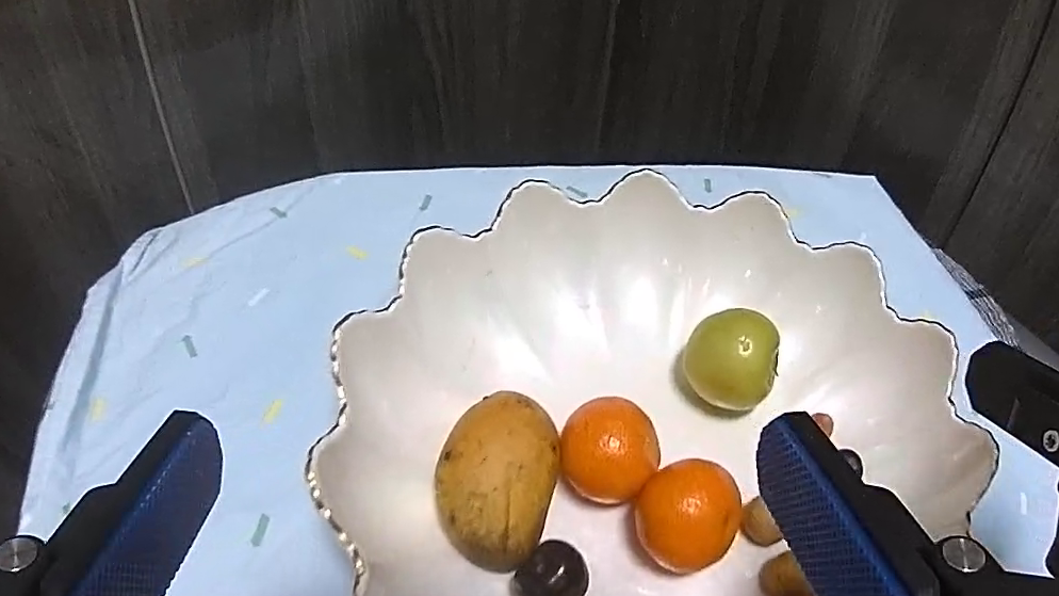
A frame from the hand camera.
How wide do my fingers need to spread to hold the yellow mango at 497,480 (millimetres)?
48 millimetres

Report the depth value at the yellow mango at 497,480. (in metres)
0.240 metres

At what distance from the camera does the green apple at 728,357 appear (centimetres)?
27.8 centimetres

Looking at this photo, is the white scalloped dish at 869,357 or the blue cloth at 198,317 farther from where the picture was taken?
The blue cloth

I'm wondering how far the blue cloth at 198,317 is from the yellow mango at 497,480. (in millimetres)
198 millimetres

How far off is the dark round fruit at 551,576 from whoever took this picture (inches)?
8.6 inches

